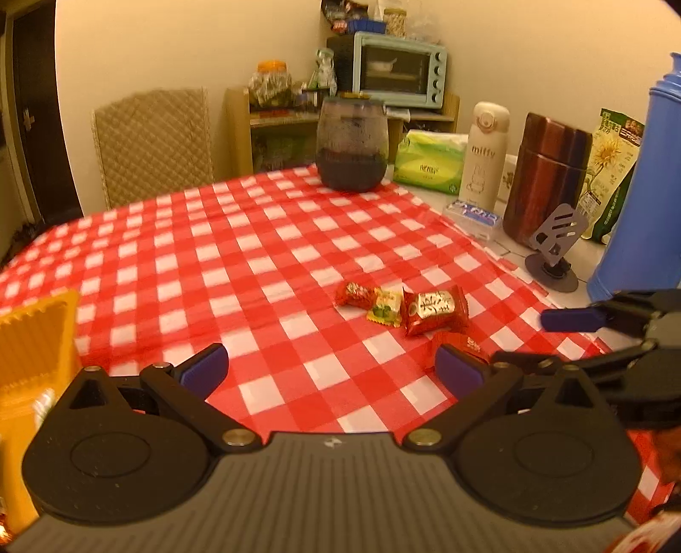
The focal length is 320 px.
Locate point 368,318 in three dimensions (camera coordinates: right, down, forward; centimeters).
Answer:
(3.5, 4.7, 29.5)

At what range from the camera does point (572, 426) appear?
2.00 inches

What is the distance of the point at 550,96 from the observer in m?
0.761

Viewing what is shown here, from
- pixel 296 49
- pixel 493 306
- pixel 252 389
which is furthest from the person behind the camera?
pixel 296 49

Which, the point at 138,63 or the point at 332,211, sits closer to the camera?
the point at 332,211

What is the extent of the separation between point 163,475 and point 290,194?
1.700ft

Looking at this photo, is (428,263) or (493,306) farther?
(428,263)

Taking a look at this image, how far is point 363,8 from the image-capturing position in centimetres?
111.8

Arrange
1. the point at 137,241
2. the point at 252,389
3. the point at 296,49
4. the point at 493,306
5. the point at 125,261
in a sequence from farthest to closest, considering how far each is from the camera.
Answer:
the point at 296,49, the point at 137,241, the point at 125,261, the point at 493,306, the point at 252,389

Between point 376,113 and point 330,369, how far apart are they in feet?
1.381

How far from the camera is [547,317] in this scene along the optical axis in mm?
201

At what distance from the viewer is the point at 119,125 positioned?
32.77 inches

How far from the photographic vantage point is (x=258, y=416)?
0.210 meters

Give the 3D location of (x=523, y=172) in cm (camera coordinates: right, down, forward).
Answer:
(28.6, -14.2, 39.5)

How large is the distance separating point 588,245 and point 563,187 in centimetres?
18.1

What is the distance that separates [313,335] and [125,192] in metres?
1.045

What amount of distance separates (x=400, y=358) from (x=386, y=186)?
388 millimetres

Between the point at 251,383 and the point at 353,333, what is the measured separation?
10.2 centimetres

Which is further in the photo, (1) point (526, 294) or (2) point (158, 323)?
(1) point (526, 294)

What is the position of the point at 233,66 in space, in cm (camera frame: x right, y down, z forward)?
(-40.8, -83.9, 108.3)

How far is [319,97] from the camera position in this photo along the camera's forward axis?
1.079 m

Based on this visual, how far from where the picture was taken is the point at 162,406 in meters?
0.074

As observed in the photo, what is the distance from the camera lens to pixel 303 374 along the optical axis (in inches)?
9.62
